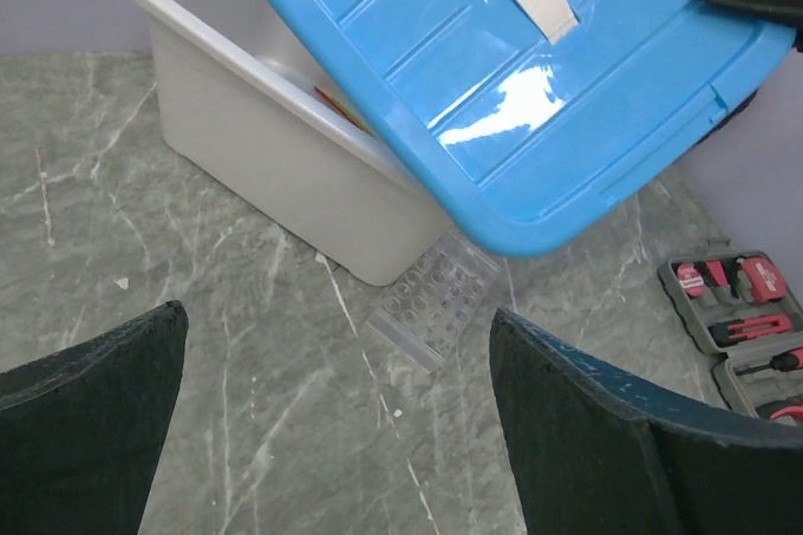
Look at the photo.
(1) Suppose the lens faces south horizontally: is the blue lid more to the west or east of the image centre?
Solution: west
(2) If the blue lid switched sides relative to the gripper, would it end up on the camera's left?
Solution: yes
